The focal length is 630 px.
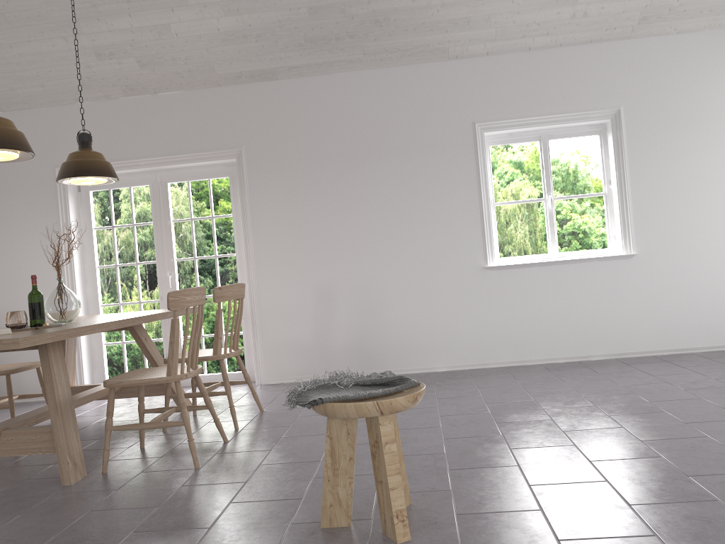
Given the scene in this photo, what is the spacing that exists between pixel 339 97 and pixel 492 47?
1351mm

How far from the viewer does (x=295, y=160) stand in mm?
5470

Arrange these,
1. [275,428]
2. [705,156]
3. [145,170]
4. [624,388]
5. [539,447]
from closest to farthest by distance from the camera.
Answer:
[539,447] < [275,428] < [624,388] < [705,156] < [145,170]

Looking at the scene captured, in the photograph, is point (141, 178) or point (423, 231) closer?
point (423, 231)

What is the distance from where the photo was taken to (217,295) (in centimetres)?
394

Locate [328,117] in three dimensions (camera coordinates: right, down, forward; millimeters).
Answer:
(-292, -1335, 5444)

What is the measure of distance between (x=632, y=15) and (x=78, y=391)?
518 centimetres

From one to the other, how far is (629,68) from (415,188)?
2030mm

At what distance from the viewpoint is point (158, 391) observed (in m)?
4.57

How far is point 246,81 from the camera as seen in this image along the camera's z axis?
5.48 m

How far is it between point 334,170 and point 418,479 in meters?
3.31

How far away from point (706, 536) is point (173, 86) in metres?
5.11

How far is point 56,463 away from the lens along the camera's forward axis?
11.3 feet

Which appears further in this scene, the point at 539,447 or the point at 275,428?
the point at 275,428

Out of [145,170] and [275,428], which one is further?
[145,170]

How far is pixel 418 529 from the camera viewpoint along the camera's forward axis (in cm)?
217

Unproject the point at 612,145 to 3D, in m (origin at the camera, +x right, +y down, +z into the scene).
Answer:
(2.11, -1.07, 5.31)

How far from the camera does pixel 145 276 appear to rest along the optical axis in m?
5.81

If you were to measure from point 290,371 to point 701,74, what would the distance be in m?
4.25

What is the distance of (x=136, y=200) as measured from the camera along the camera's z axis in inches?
229

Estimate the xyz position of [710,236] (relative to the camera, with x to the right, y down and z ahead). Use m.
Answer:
(2.88, -0.29, 5.19)

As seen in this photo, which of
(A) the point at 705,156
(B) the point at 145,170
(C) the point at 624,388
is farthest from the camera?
(B) the point at 145,170

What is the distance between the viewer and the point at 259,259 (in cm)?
550
